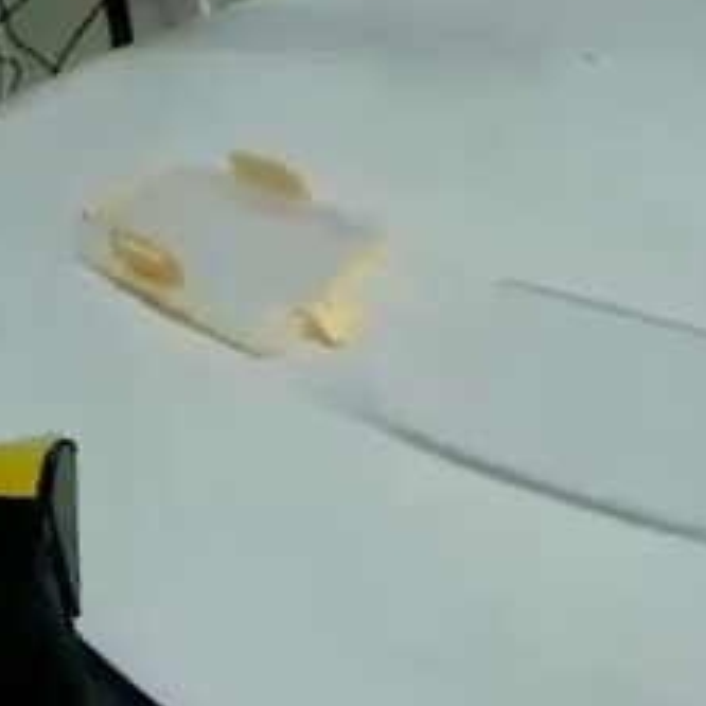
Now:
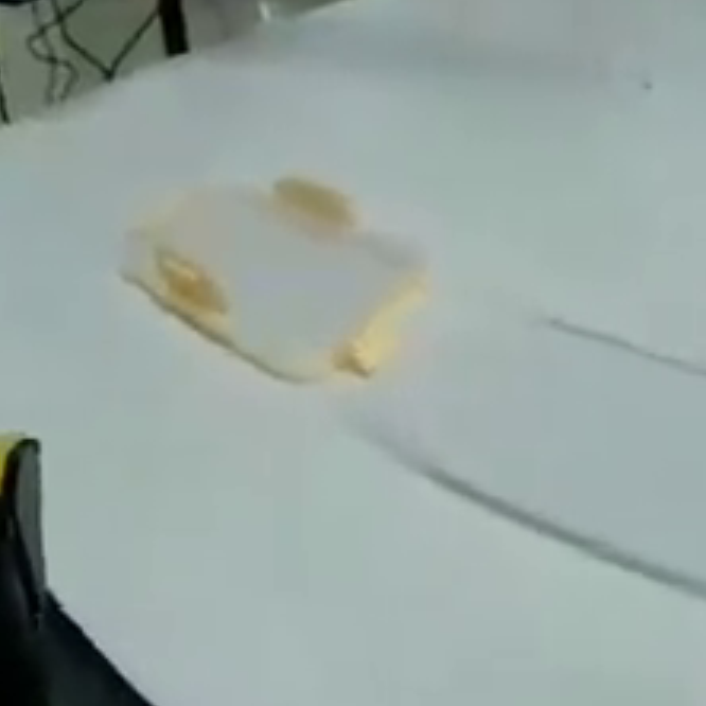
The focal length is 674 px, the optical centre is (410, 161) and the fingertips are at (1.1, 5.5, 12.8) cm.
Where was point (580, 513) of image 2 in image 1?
[559, 468]
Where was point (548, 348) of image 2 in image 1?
[512, 309]
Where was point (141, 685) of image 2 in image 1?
[136, 678]
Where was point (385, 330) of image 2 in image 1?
[346, 300]
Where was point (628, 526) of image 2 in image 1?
[608, 477]
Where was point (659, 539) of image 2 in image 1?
[641, 488]
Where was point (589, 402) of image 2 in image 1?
[558, 359]
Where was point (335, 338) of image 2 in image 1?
[297, 309]
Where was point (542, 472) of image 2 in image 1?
[517, 430]
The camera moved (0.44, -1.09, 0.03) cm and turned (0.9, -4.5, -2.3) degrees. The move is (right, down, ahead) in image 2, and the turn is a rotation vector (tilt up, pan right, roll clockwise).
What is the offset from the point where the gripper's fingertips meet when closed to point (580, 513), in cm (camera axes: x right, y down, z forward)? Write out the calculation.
Same point in image 1: (559, 468)
Lens distortion: too large to triangulate
Depth ~ 22.1 cm
Right of the camera ~ 6.3 cm
Down from the camera ~ 13.2 cm
Offset = (right, down, depth) - fingertips = (6.3, 13.2, 22.1) - (1.1, 5.5, 12.8) = (5.2, 7.7, 9.3) cm
Between the fingers? no
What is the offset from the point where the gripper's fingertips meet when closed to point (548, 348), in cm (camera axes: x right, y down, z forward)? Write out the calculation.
Same point in image 1: (512, 309)
Lens distortion: too large to triangulate
Depth ~ 30.7 cm
Right of the camera ~ 6.6 cm
Down from the camera ~ 8.9 cm
Offset = (right, down, depth) - fingertips = (6.6, 8.9, 30.7) - (1.1, 5.5, 12.8) = (5.5, 3.4, 17.9) cm
Between the fingers? no
